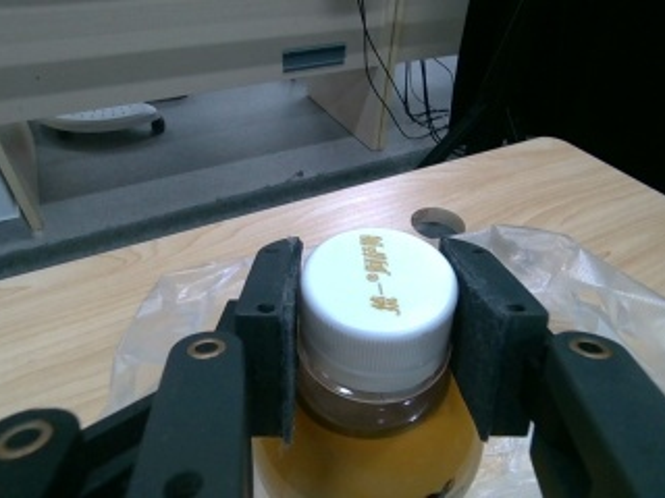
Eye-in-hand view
(1) How far into the scene is the surface at (217, 158), counting from the camera? In cm, please.
Solution: 162 centimeters
(2) How far into the scene is the surface at (258, 374), counting from the camera? In cm, please.
Solution: 7 centimeters
(3) How far into the scene is the surface at (485, 196), counting from the camera? In cm, please.
Solution: 45 centimeters
(4) How far into the scene is the surface at (111, 208), counting from the camera? In cm, please.
Solution: 137 centimeters
(5) How far into the scene is the surface at (526, 81), counting from the camera? In cm, please.
Solution: 135 centimeters
(6) How far into the scene is the surface at (427, 177), counting from the camera? In cm, please.
Solution: 48 centimeters
(7) Find the distance between the surface at (462, 152) and the camera. In cm, please.
Solution: 148 centimeters
(8) Taking depth into account, what's the distance between the surface at (526, 81) and the surface at (485, 196)? In cm, please.
Solution: 109 centimeters
